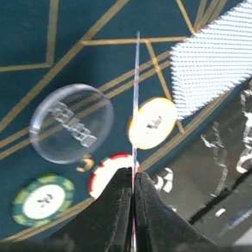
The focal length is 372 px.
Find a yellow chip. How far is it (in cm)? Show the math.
Position in the image: (152, 123)
Opposite edges: (139, 149), (166, 98)
Size in the image = sqrt((166 - 139)^2 + (149 - 98)^2) = 58 px
Real size ≈ 4.2 cm
Distance from the camera = focal length * real size / size in the image = 372 * 4.2 / 58 = 26.9 cm
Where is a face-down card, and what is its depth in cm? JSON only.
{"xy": [219, 52], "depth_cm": 26.8}
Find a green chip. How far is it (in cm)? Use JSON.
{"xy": [40, 200], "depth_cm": 23.4}
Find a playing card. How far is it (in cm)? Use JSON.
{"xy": [136, 95], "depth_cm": 23.9}
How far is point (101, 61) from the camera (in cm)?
20.8
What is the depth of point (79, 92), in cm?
20.7
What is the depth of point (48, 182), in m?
0.23
